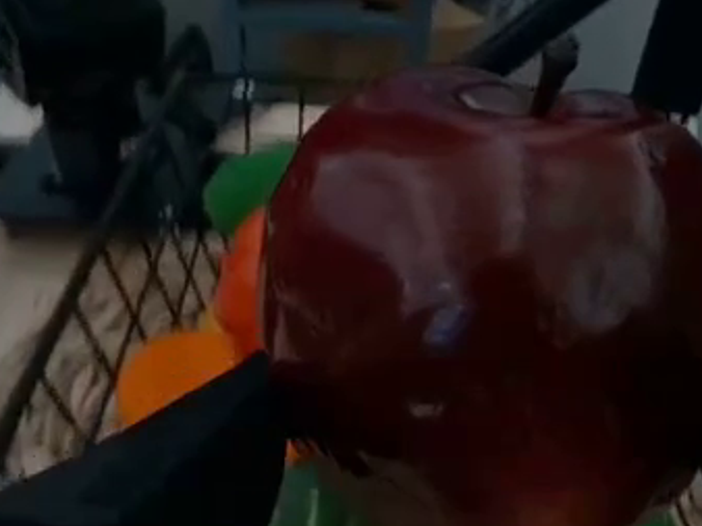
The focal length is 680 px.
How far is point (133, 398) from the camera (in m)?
0.210
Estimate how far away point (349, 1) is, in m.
2.138
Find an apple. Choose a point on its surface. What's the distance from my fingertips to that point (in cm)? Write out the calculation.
Where the fingertips would meet: at (501, 390), depth ≈ 11.0 cm
Apple: at (497, 317), depth ≈ 7.7 cm
Ahead = object depth - fingertip depth = 7.7 - 11.0 = -3.3 cm
Right of the fingertips ≈ -0.3 cm
Down from the fingertips ≈ -1.4 cm
Total distance = sqrt(ahead^2 + right^2 + down^2) = sqrt((-3.3)^2 + (-0.3)^2 + (-1.4)^2) = 3.6 cm
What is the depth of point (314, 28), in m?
2.075
